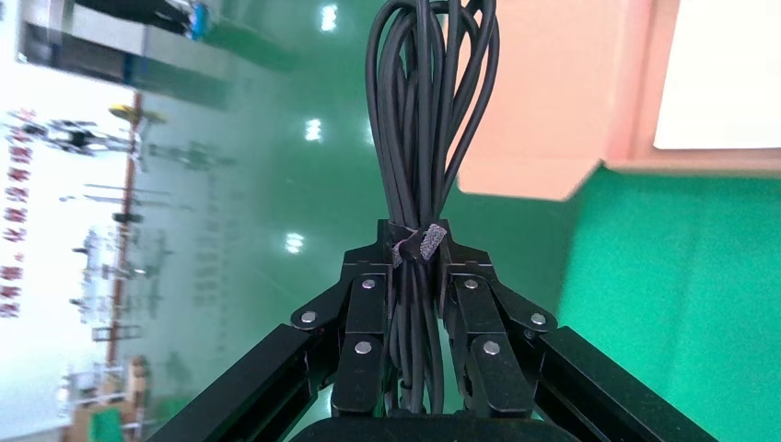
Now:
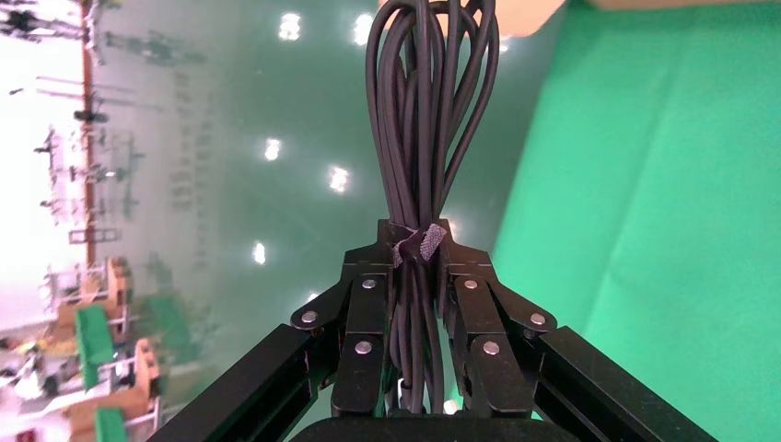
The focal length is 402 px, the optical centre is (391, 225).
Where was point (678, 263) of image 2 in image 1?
[735, 413]
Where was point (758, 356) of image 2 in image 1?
out of view
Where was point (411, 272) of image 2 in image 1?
moved
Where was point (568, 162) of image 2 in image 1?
[607, 304]
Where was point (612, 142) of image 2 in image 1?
[648, 288]
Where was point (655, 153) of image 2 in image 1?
[691, 301]
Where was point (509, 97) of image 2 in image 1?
[543, 240]
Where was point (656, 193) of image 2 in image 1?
[698, 340]
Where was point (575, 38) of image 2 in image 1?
[600, 193]
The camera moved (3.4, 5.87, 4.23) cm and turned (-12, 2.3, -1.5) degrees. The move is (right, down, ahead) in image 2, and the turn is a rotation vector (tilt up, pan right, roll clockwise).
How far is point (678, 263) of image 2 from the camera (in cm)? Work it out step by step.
Match in image 1: (735, 413)
Lens distortion: small
Corrected for the turn = (735, 413) rotated by (12, -2.3, 1.5) degrees = (682, 322)
Shift in y = 322 - 263 = 59 px
Pixels from centre = 322 - 225 = 97 px
Depth = (focal length × move down - pixels from centre × move ahead) / shift = (402 × 5.87 - 97 × 4.23) / 59 = (2359.74 - 410.31) / 59 = 1949.43 / 59 = 33.0 cm
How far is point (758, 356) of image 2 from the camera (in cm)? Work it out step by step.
Match in image 1: out of view, so can't triangulate
Depth by eye ≈ 29.4 cm
